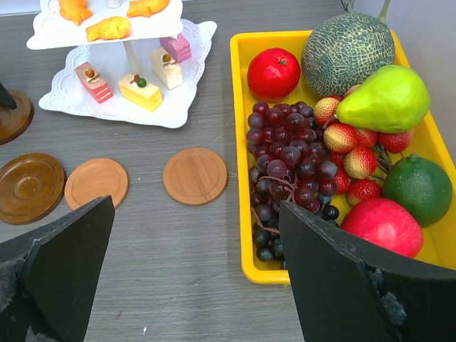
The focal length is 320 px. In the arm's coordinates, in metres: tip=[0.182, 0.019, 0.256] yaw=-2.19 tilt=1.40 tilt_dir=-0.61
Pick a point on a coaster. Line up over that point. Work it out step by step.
Coaster: at (195, 172)
Spot straight below the gripper: (217, 292)
Error right in the image ≈ -0.026 m
Error up in the image ≈ 0.156 m
Image right, in the arm's axes = (cos(yaw), sin(yaw)) = (cos(-2.19), sin(-2.19)) = (-0.580, -0.814)
Image up, in the arm's axes = (-sin(yaw), cos(yaw)) = (0.814, -0.580)
Move = error right · image right + error up · image up = -0.026 · (-0.580, -0.814) + 0.156 · (0.814, -0.580) = (0.142, -0.069) m
Goal = tip + move = (0.182, 0.019) + (0.142, -0.069) = (0.324, -0.050) m
Distance to move = √(0.142² + (-0.069)²) = 0.158 m
Already lined up (within 0.02 m)? 0.158 ≥ 0.02, so no
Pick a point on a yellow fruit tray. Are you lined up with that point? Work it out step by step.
Yellow fruit tray: at (438, 250)
Spot straight below the gripper: (217, 292)
Error right in the image ≈ 0.259 m
Error up in the image ≈ 0.042 m
Image right, in the arm's axes = (cos(yaw), sin(yaw)) = (cos(-2.19), sin(-2.19)) = (-0.580, -0.814)
Image up, in the arm's axes = (-sin(yaw), cos(yaw)) = (0.814, -0.580)
Move = error right · image right + error up · image up = 0.259 · (-0.580, -0.814) + 0.042 · (0.814, -0.580) = (-0.116, -0.235) m
Goal = tip + move = (0.182, 0.019) + (-0.116, -0.235) = (0.066, -0.216) m
Distance to move = √((-0.116)² + (-0.235)²) = 0.262 m
Lined up (within 0.02 m)? 0.262 ≥ 0.02, so no
